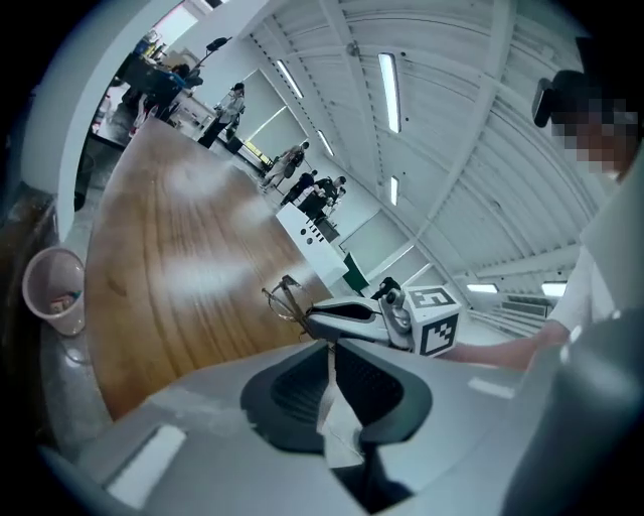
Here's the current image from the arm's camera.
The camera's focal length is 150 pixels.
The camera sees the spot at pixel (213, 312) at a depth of 17.1 centimetres.
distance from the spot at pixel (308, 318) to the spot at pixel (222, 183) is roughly 53.4 centimetres
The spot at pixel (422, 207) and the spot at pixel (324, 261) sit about 291.6 centimetres from each other.
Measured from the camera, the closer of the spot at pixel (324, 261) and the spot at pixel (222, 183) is the spot at pixel (222, 183).
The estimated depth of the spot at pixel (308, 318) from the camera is 18.3 centimetres.
